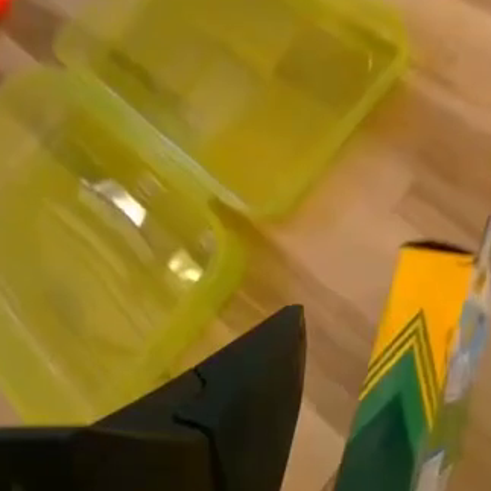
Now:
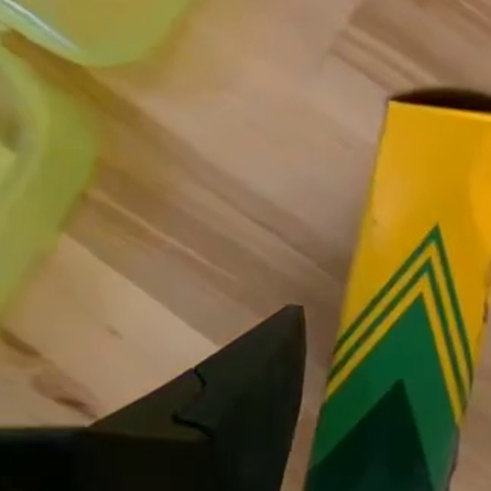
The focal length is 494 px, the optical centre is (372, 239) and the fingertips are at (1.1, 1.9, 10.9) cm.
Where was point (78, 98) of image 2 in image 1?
[243, 236]
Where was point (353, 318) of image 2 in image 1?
[373, 361]
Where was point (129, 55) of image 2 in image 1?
[275, 210]
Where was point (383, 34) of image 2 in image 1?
[427, 200]
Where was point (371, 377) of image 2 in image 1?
[381, 391]
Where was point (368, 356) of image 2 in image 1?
[380, 380]
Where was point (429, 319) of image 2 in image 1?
[415, 361]
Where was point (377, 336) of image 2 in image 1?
[385, 369]
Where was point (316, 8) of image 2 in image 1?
[387, 186]
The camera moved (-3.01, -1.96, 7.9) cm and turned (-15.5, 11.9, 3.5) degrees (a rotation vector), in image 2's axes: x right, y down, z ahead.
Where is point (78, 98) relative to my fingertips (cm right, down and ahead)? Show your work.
Match in image 1: (243, 236)
Lens distortion: small, but the point shifts too little to triangulate reliably
Depth ≈ 17.6 cm
Right of the camera = (x - centre x) * depth / focal length = (78 - 372) * 17.6 / 494 = -10.5 cm
Down from the camera = (y - centre y) * depth / focal length = (98 - 239) * 17.6 / 494 = -5.0 cm
Offset = (right, down, depth) - fingertips = (-10.5, -5.0, 17.6) - (1.1, 1.9, 10.9) = (-11.6, -6.9, 6.7) cm
Would the fingertips close on that exact spot? no
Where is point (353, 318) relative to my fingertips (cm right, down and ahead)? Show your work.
Match in image 1: (373, 361)
Lens distortion: small
With the camera's turn undone = (373, 361) rotated by (15.5, -11.9, -3.5) degrees = (273, 228)
Shift in y = 228 - 318 = -90 px
Pixels from centre = 228 - 239 = -11 px
Depth = (focal length * move down - pixels from centre * move ahead) / shift = (494 * (-1.96) - (-11) * 7.9) / (-90) = (-968.24 - (-86.9)) / (-90) = -881.34 / (-90) = 9.8 cm
Right of the camera = (x - centre x) * depth / focal length = (353 - 372) * 9.8 / 494 = -0.4 cm
Down from the camera = (y - centre y) * depth / focal length = (318 - 239) * 9.8 / 494 = 1.6 cm
Offset = (right, down, depth) - fingertips = (-0.4, 1.6, 9.8) - (1.1, 1.9, 10.9) = (-1.5, -0.3, -1.1) cm
Would the fingertips close on that exact spot? yes
